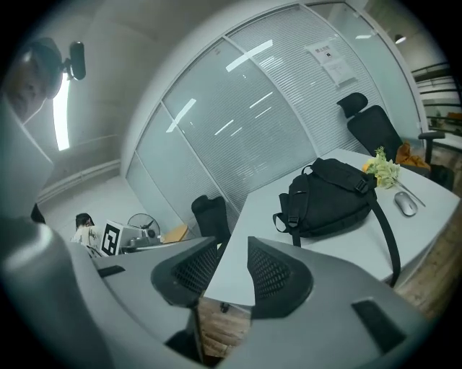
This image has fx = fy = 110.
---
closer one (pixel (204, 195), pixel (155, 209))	pixel (204, 195)
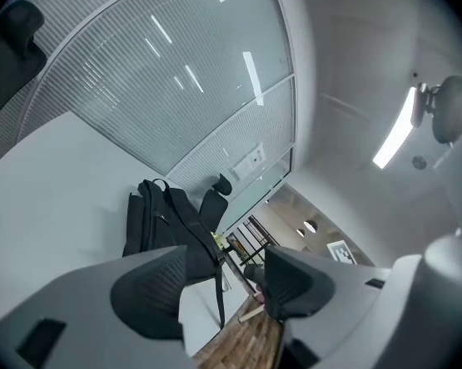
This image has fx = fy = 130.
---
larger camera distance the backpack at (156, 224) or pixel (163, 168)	pixel (163, 168)
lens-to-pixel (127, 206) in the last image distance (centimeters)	37.8
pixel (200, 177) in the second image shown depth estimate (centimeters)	120.2
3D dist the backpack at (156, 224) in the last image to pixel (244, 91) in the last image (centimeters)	108.8
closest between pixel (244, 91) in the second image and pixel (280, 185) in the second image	pixel (244, 91) in the second image
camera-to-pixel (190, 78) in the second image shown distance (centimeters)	61.5
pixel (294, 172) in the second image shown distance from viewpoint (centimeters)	262.0
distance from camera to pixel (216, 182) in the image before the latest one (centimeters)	126.1
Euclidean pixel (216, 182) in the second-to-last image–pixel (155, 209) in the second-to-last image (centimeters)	167.4
